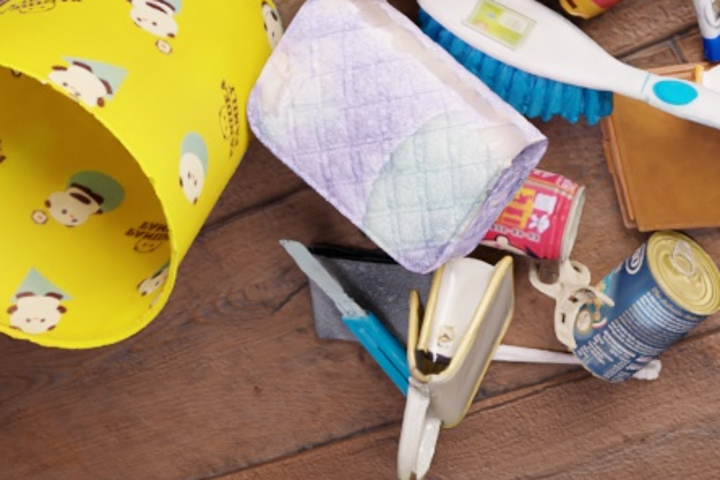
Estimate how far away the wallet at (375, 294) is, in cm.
126.5
